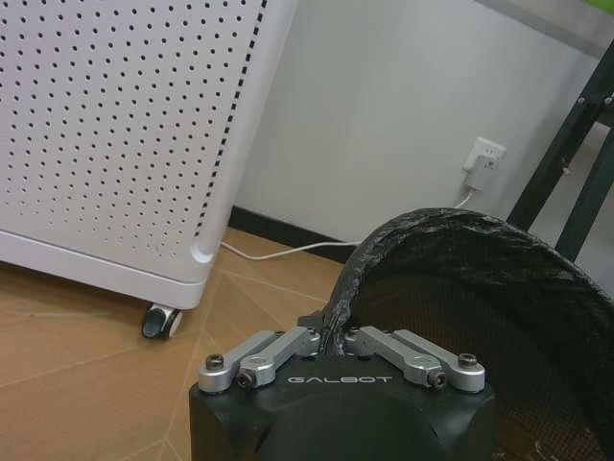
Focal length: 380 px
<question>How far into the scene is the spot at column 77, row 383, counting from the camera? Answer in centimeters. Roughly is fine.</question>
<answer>approximately 43 centimeters</answer>
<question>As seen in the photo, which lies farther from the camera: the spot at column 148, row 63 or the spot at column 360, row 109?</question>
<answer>the spot at column 360, row 109</answer>
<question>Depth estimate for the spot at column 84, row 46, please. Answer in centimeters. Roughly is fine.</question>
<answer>approximately 40 centimeters</answer>
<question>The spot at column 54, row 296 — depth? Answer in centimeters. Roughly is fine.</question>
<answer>approximately 54 centimeters</answer>
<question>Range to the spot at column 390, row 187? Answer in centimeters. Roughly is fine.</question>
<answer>approximately 98 centimeters</answer>
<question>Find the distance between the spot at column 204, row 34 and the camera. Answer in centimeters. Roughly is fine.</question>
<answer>approximately 40 centimeters</answer>
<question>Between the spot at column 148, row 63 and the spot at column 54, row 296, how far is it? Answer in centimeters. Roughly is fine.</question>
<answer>approximately 36 centimeters</answer>
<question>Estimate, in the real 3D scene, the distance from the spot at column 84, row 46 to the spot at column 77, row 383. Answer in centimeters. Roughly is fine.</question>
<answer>approximately 37 centimeters</answer>
